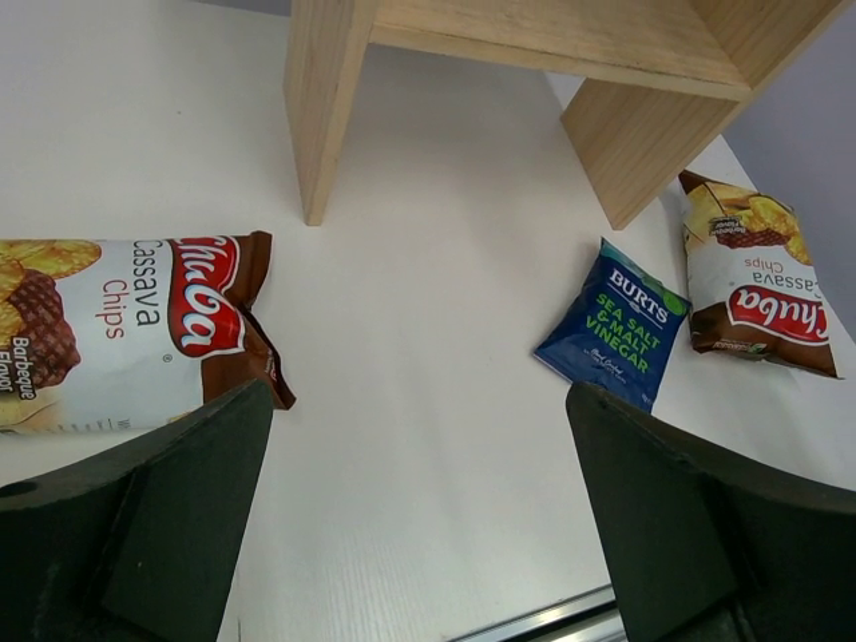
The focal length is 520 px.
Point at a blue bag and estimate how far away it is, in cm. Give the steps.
Pixel: (613, 340)
Edges: (574, 302), (667, 359)
Size in the image = √((667 − 574)² + (359 − 302)²) = 109 px
Physical size ≈ 11.6 cm
Distance = focal length × physical size ÷ size in the image = 520 × 11.6 ÷ 109 = 55.3 cm
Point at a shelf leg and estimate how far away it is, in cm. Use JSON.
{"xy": [328, 36], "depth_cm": 39.5}
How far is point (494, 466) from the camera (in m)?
0.45
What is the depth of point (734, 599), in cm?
7.1
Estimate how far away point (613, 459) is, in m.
0.12
